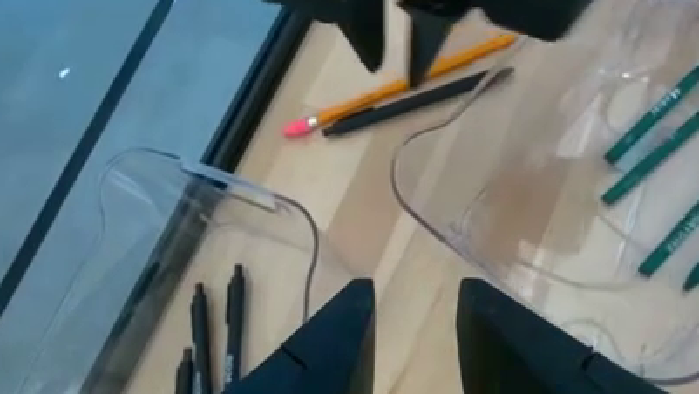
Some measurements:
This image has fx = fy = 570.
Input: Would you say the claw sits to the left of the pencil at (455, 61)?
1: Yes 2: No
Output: 1
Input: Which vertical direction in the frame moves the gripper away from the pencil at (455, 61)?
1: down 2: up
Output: 1
